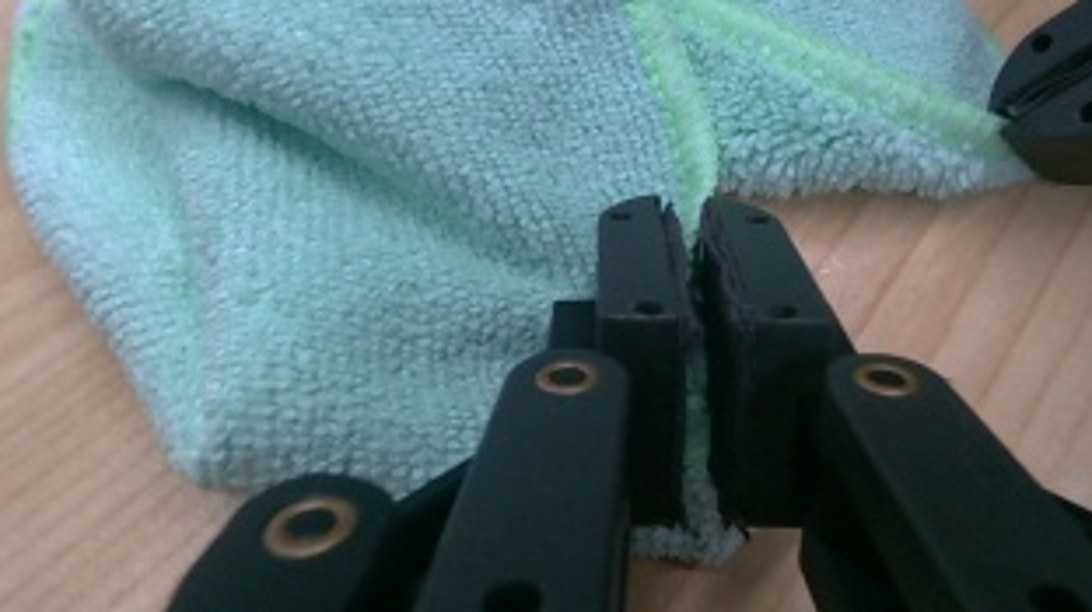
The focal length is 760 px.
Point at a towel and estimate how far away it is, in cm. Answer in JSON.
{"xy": [372, 57], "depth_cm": 10.1}
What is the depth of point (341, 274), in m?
0.09
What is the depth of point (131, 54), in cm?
9.8
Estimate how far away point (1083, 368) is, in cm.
11.6
